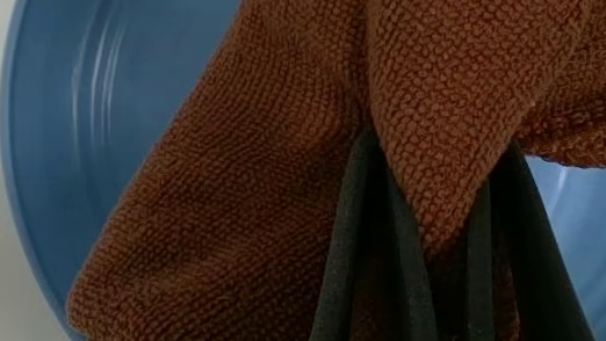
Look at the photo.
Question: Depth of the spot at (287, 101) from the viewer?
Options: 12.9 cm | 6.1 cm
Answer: 12.9 cm

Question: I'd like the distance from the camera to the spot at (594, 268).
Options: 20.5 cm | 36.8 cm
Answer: 20.5 cm

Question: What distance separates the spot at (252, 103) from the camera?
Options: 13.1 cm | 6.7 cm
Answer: 13.1 cm

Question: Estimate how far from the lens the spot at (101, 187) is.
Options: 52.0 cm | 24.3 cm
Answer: 24.3 cm

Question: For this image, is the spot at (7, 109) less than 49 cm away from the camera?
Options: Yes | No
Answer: Yes

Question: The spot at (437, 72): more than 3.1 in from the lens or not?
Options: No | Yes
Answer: Yes

